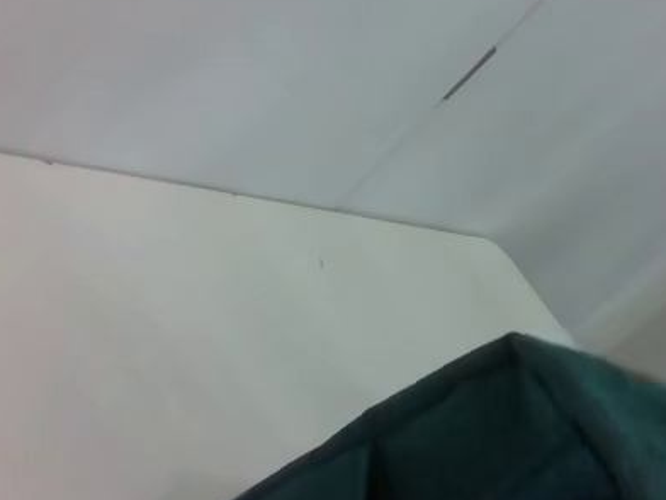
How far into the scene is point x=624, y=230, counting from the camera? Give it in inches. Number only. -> 42.4
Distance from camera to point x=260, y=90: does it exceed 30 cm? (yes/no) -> Yes.
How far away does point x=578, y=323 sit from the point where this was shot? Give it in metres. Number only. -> 1.346
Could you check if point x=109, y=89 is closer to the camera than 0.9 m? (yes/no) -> Yes.
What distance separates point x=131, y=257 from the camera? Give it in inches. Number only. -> 18.9
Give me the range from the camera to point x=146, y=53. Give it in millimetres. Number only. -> 453
